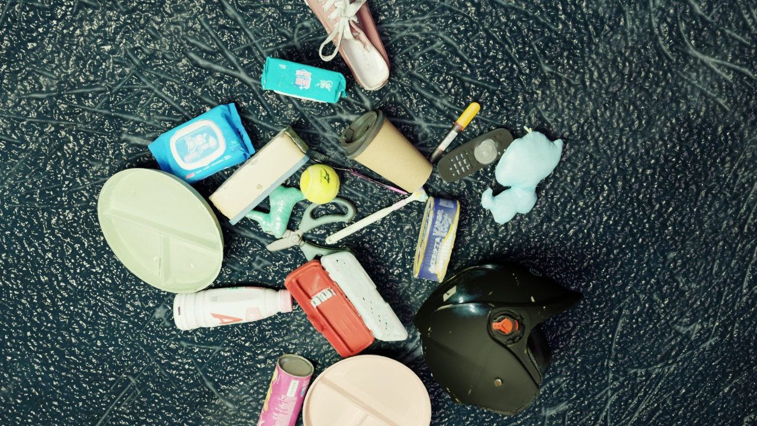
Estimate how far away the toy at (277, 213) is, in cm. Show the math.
Edges: (291, 187), (264, 232)
Actual size across the view ≈ 8.8 cm
Size in the image = √((291 - 264)² + (232 - 187)²) = 52 px
Focal length ≈ 540 px
Distance from the camera = focal length × actual size / size in the image = 540 × 8.8 / 52 = 91.4 cm
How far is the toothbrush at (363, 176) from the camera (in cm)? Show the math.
Edges: (311, 153), (403, 195)
Actual size across the view ≈ 17.2 cm
Size in the image = √((403 - 311)² + (195 - 153)²) = 101 px
Distance from the camera = focal length × actual size / size in the image = 540 × 17.2 / 101 = 92.0 cm
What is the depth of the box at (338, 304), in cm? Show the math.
Edges: (310, 260), (370, 345)
Actual size across the view ≈ 18.2 cm
Size in the image = √((370 - 310)² + (345 - 260)²) = 104 px
Distance from the camera = focal length × actual size / size in the image = 540 × 18.2 / 104 = 94.5 cm
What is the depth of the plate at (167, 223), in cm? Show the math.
Edges: (102, 230), (221, 230)
Actual size across the view ≈ 19.5 cm
Size in the image = 221 - 102 = 119 px
Distance from the camera = focal length × actual size / size in the image = 540 × 19.5 / 119 = 88.5 cm
